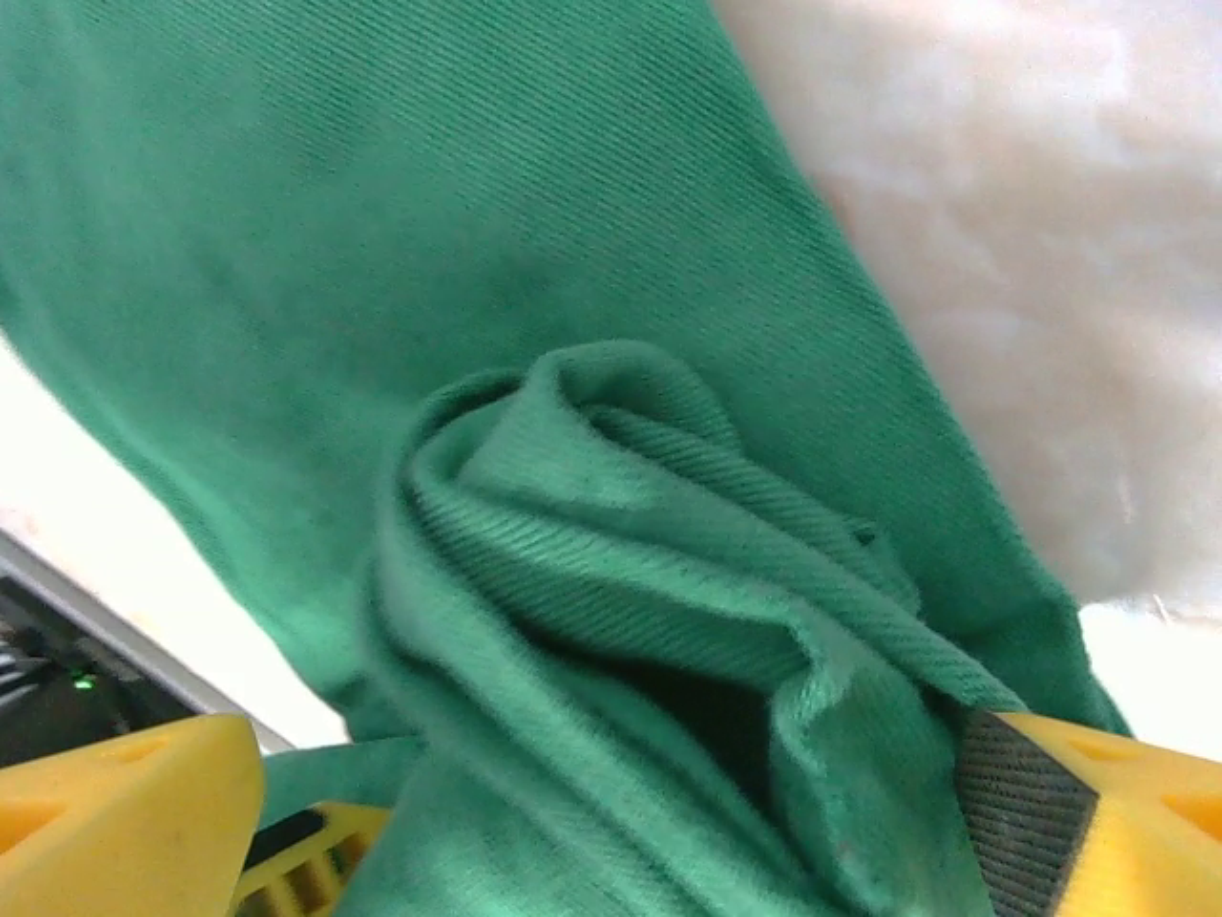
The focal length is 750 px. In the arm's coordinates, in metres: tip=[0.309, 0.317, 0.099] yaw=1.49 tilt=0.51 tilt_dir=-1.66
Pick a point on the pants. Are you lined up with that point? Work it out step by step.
Pants: at (631, 554)
Where the gripper would land: (678, 664)
Gap right in the picture ≈ -0.007 m
Gap up in the picture ≈ 0.016 m
Picture right, in the arm's axes = (cos(yaw), sin(yaw)) = (cos(1.49), sin(1.49)) = (0.081, 0.997)
Picture up, in the arm's axes = (-sin(yaw), cos(yaw)) = (-0.997, 0.081)
Move = gap right · picture right + gap up · picture up = -0.007 · (0.081, 0.997) + 0.016 · (-0.997, 0.081) = (-0.017, -0.006) m
New position = tip + move = (0.309, 0.317) + (-0.017, -0.006) = (0.292, 0.311) m
Length of the move = √((-0.017)² + (-0.006)²) = 0.018 m
Lined up (within 0.02 m)? 0.018 < 0.02, so yes
